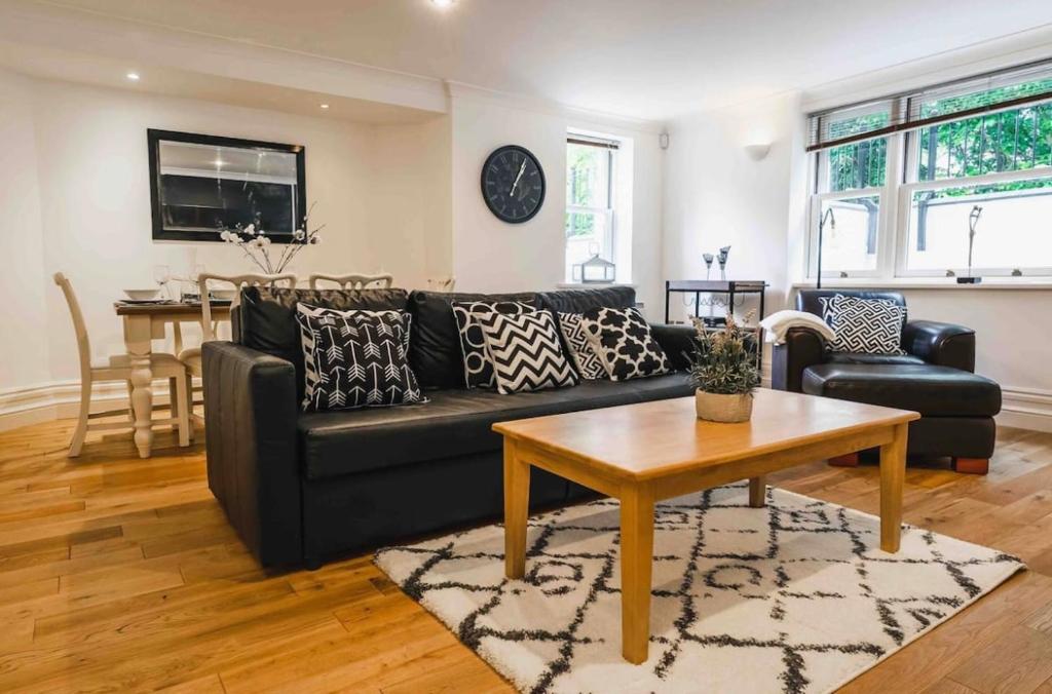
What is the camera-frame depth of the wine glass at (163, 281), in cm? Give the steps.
Edges: (161, 263), (162, 298)
True size parallel to the image plane ≈ 20.5 cm
Size in the image = sqrt((162 - 161)^2 + (298 - 263)^2) = 35 px
Focal length ≈ 650 px
Distance from the camera = focal length * true size / size in the image = 650 * 20.5 / 35 = 380.7 cm
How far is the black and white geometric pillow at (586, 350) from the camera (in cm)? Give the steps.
Edges: (566, 312), (595, 381)
True size parallel to the image plane ≈ 35.2 cm
Size in the image = sqrt((595 - 566)^2 + (381 - 312)^2) = 75 px
Distance from the camera = focal length * true size / size in the image = 650 * 35.2 / 75 = 305.1 cm
